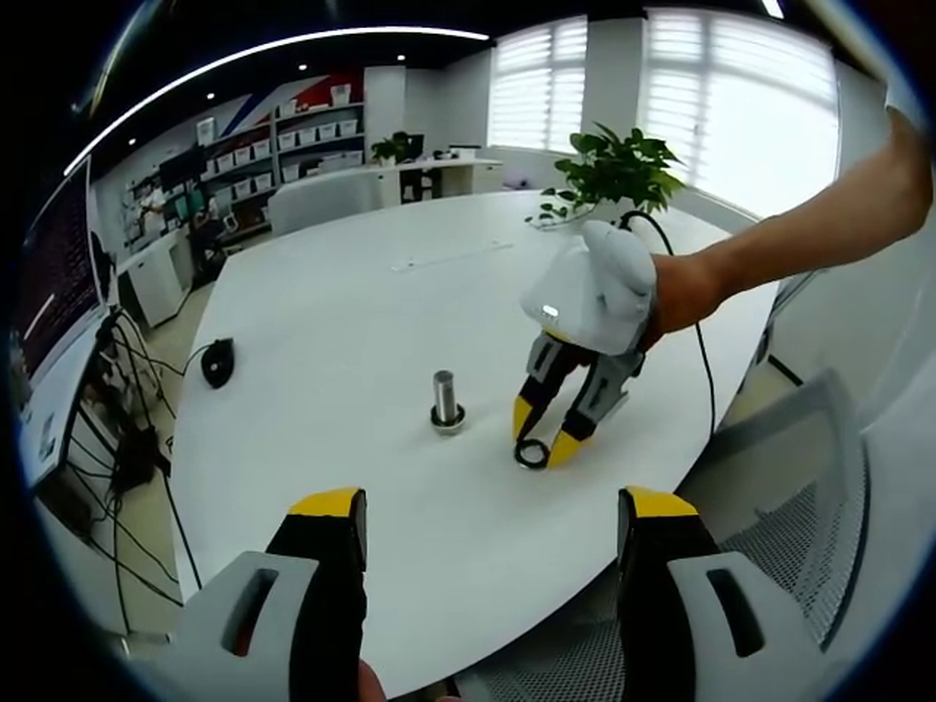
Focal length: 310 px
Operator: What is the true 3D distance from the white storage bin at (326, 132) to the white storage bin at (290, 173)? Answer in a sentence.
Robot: A string stretched from the white storage bin at (326, 132) to the white storage bin at (290, 173) would measure 739 mm.
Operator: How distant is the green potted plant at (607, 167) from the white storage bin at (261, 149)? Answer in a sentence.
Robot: The distance of the white storage bin at (261, 149) from the green potted plant at (607, 167) is about 4296 mm.
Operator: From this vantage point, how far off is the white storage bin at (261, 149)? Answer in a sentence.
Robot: The distance from the camera to the white storage bin at (261, 149) is 2543 mm.
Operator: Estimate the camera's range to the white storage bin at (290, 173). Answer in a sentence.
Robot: The range from the camera to the white storage bin at (290, 173) is 2979 mm.
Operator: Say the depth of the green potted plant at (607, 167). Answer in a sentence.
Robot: From where the picture was taken, the green potted plant at (607, 167) is about 732 mm away.
